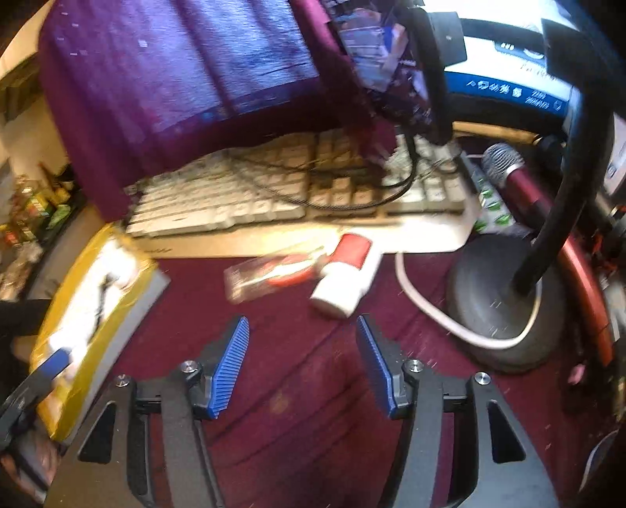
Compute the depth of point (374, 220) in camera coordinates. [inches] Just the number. 7.8
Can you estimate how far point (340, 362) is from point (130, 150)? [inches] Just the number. 15.2
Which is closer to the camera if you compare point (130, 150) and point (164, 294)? point (164, 294)
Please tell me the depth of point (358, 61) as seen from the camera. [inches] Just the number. 4.2
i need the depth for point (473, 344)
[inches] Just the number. 4.2
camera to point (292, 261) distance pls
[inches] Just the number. 7.6
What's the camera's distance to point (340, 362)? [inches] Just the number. 5.6
